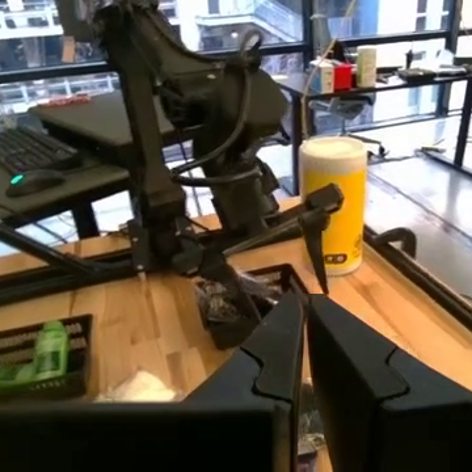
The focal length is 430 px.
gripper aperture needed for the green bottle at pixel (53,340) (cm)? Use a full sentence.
The width across the green bottle at pixel (53,340) works out to 3.8 cm.

